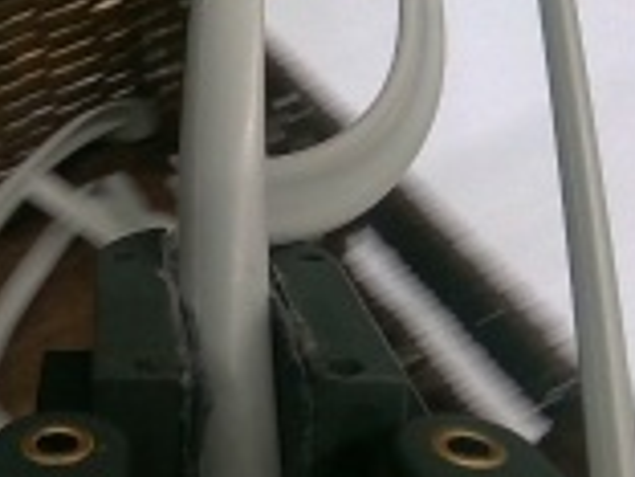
[request] How far is pixel [116, 83] from where the picture was taken? Roughly is fine. Answer in a sentence.
[reply] Seen from the camera, pixel [116, 83] lies at a depth of 38 cm.
[request] What's the z-distance of pixel [478, 295] from the camera? Roughly is fine. Answer in a sentence.
[reply] Looking through the camera, pixel [478, 295] is about 25 cm away.
[request] What is the depth value of pixel [417, 271]? Roughly is fine. Answer in a sentence.
[reply] The scene depth at pixel [417, 271] is 26 cm.
[request] what is distance of pixel [453, 193] to the camera
Roughly is fine. Answer in a sentence.
[reply] The picture puts pixel [453, 193] at a depth of 41 cm.
